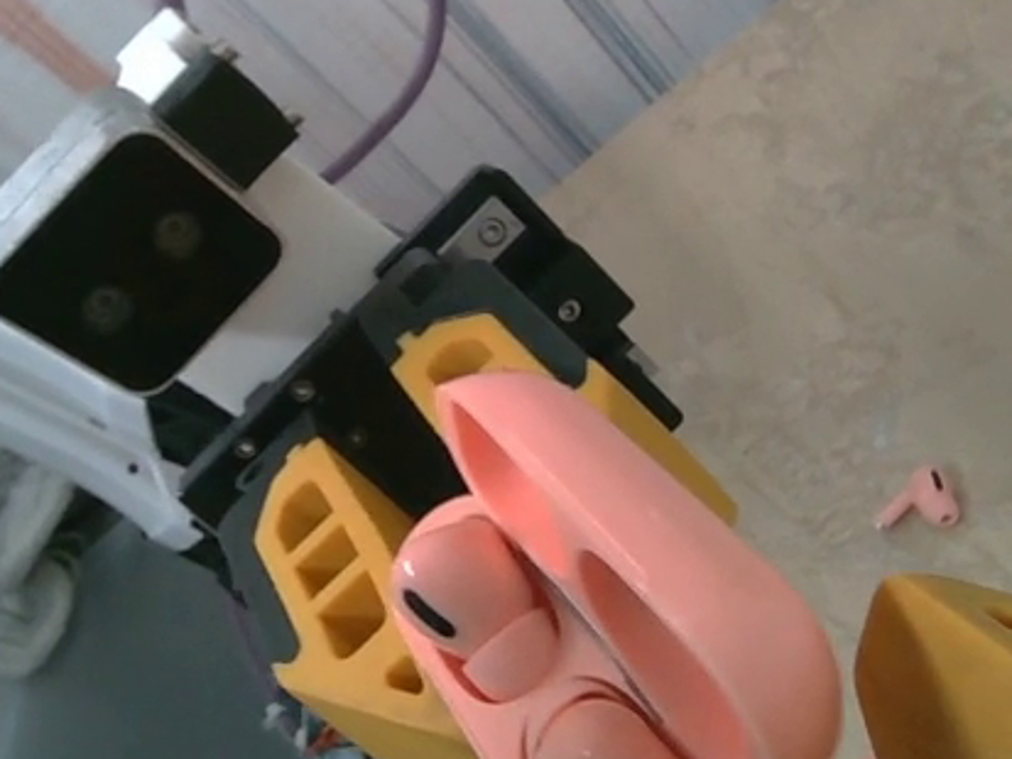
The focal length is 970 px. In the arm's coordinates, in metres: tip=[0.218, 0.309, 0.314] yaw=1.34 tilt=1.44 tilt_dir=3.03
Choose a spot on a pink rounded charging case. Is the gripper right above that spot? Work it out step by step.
Pink rounded charging case: at (675, 620)
Spot straight below the gripper: (532, 711)
Offset right in the picture ~ 0.024 m
Offset up in the picture ~ -0.007 m (measured in the arm's xy plane; from this camera angle, the point appears above the landing spot)
Picture right, in the arm's axes = (cos(yaw), sin(yaw)) = (cos(1.34), sin(1.34)) = (0.229, 0.973)
Picture up, in the arm's axes = (-sin(yaw), cos(yaw)) = (-0.973, 0.229)
Move = offset right * picture right + offset up * picture up = 0.024 * (0.229, 0.973) + (-0.007) * (-0.973, 0.229) = (0.012, 0.022) m
Target = tip + move = (0.218, 0.309) + (0.012, 0.022) = (0.230, 0.331) m
Distance to move = sqrt(0.012**2 + 0.022**2) = 0.025 m
Lined up (within 0.02 m)? 0.025 >= 0.02, so no
